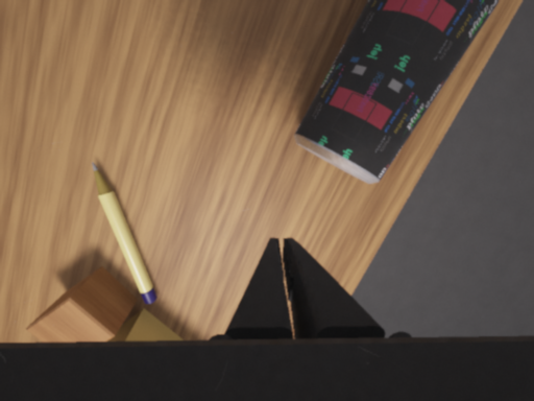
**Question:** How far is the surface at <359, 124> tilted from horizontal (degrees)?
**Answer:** 17

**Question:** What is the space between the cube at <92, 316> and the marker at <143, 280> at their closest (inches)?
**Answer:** 0.3

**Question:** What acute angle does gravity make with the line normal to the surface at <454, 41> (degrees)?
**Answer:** 20

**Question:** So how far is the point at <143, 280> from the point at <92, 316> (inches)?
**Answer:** 1.7

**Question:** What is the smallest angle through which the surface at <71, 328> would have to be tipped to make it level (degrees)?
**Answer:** 0

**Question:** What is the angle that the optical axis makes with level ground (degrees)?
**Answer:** 72

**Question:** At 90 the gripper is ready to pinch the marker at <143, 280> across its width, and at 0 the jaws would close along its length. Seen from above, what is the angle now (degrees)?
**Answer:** 77

